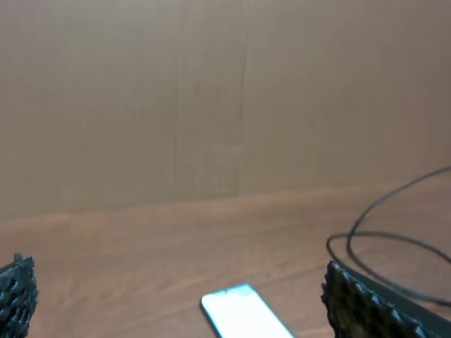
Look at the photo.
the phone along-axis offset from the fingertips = 0.18 m
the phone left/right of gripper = right
